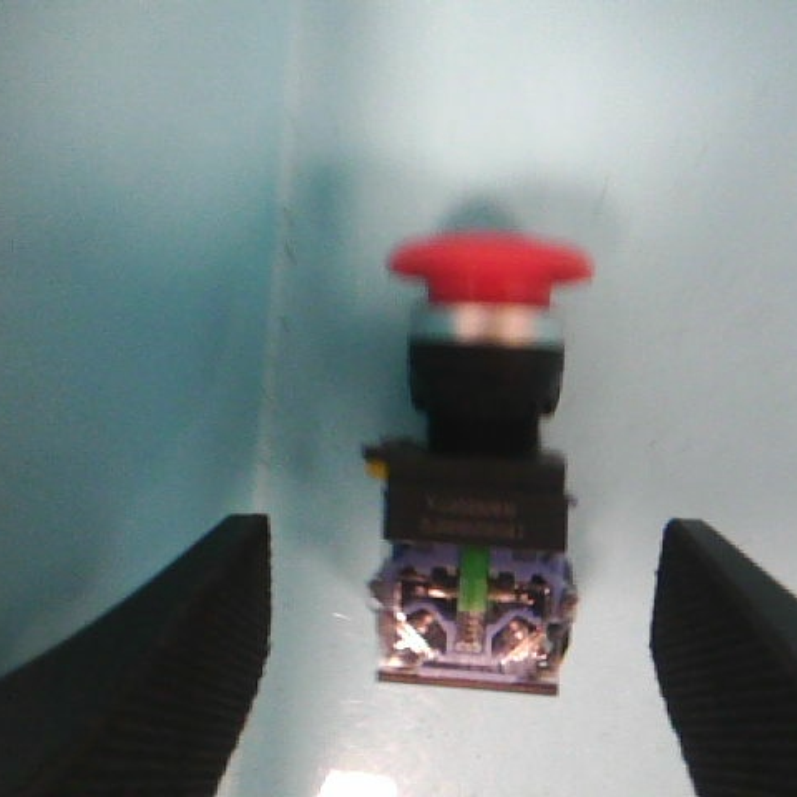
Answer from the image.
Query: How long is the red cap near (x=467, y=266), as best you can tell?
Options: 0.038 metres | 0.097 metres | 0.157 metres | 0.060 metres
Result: 0.038 metres
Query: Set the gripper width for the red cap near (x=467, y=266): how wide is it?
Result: 0.012 metres
